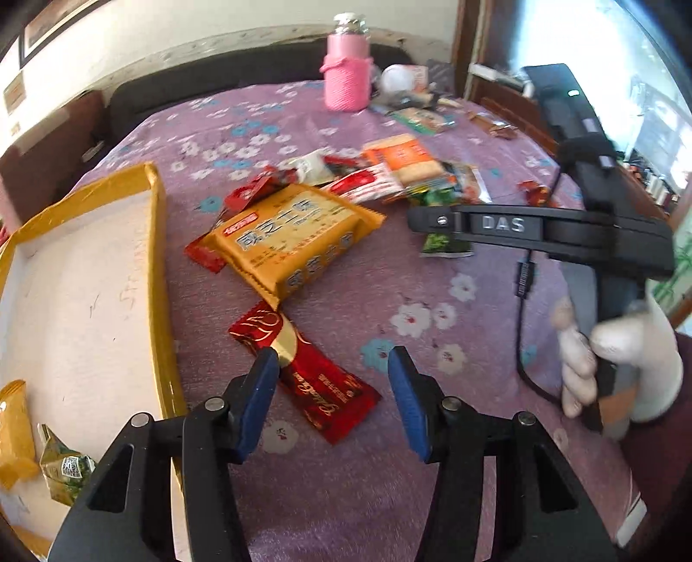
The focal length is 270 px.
Q: What is the Euclidean distance between the point at (x=273, y=435) and the point at (x=413, y=435) in cm? Round it.
A: 7
Q: What is the Euclidean distance between the point at (x=145, y=135) and the point at (x=380, y=247) in cm? Round it.
A: 50
Q: What is the Euclidean distance between the point at (x=501, y=316) and the point at (x=176, y=180) in cm? Round it.
A: 34
Q: Distance of the point at (x=413, y=435) from the lens in cm? Round it.
A: 7
Q: What depth would a depth sensor at the camera report for the point at (x=501, y=316) in cm? Round it.
A: 16
Q: Camera distance of the point at (x=312, y=164) in cm? Round it.
A: 23
Q: Would you say the point at (x=380, y=247) or the point at (x=273, y=435) is farther from the camera?
A: point at (x=380, y=247)
Q: How far does the point at (x=176, y=180) lie from the point of view of this shot in cm? Round it.
A: 24
